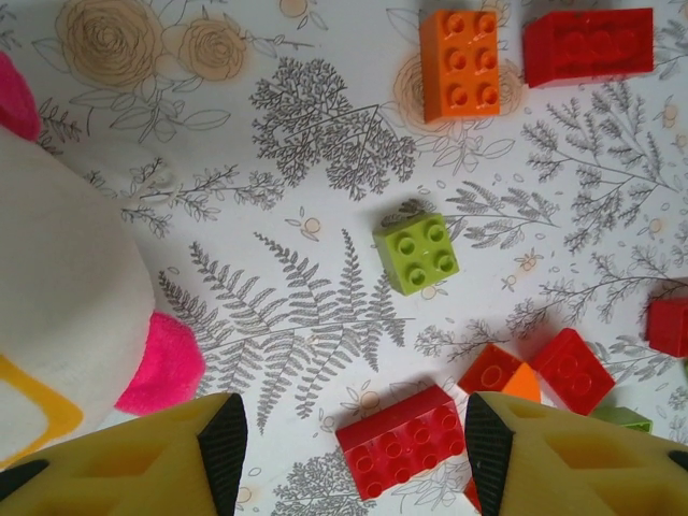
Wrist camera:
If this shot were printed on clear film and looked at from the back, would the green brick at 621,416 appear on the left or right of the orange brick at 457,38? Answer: left
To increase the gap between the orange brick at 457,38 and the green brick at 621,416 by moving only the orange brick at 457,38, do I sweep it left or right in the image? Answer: left
